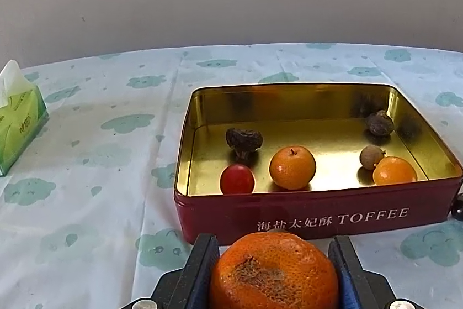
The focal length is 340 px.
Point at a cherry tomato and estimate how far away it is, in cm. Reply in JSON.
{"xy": [236, 178], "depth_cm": 28.5}
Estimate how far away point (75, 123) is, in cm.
40.4
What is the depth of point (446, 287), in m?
0.222
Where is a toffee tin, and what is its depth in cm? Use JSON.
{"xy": [315, 220], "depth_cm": 25.1}
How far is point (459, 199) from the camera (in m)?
0.274
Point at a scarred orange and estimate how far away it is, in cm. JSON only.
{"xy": [273, 293], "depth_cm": 8.9}
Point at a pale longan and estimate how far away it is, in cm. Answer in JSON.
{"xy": [372, 157], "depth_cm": 32.5}
